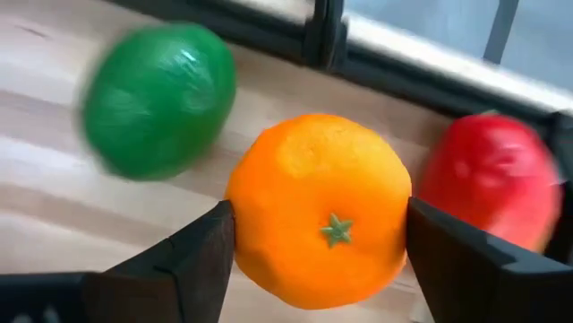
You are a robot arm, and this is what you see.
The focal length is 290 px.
Question: The green pepper: which way does the orange located at [319, 211] have to move to get there, right or left?
Answer: left

Question: In the picture, does the path from the orange located at [319, 211] to the green pepper go down or up?
Answer: up

Question: With a forward move of 23 mm, do the fingertips end up short of where they'd be level with the green pepper? Answer yes or no.
Answer: yes

